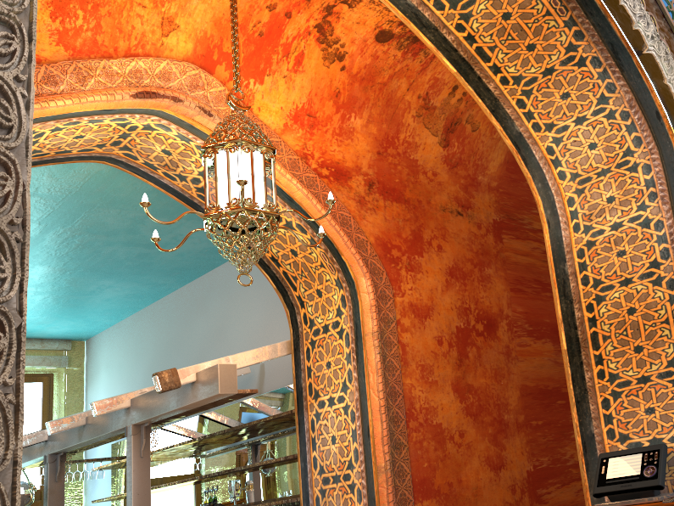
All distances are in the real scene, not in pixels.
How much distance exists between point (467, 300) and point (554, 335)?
4.86 ft

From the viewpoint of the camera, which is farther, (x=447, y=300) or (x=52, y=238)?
(x=52, y=238)

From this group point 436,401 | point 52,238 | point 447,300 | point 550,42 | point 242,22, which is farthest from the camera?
point 52,238

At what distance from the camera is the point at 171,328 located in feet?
35.5

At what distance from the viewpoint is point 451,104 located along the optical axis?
7.43 meters

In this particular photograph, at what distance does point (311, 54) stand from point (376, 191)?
138cm

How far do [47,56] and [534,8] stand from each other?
10.8 ft

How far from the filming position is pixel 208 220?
191 inches

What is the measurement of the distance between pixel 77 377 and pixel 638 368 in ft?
34.8

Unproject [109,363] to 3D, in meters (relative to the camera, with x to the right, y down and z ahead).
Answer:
(-3.36, 1.73, 12.32)

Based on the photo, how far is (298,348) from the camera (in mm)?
7274

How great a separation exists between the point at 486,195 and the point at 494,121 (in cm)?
313

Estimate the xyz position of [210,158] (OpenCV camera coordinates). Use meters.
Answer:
(-0.77, -0.59, 4.93)

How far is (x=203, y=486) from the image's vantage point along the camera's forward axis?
946 centimetres

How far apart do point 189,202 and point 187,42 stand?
1.63 metres

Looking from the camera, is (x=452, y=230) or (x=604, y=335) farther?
(x=452, y=230)

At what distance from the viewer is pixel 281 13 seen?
20.2 feet

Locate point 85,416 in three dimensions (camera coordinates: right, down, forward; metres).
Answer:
(-2.60, 1.78, 8.65)

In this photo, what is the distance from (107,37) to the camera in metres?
5.69

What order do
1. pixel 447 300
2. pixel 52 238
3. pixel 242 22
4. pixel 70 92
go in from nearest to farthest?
1. pixel 70 92
2. pixel 242 22
3. pixel 447 300
4. pixel 52 238

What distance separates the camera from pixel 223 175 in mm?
4862

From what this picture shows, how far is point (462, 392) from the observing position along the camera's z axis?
6964 millimetres

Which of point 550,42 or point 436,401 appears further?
point 436,401
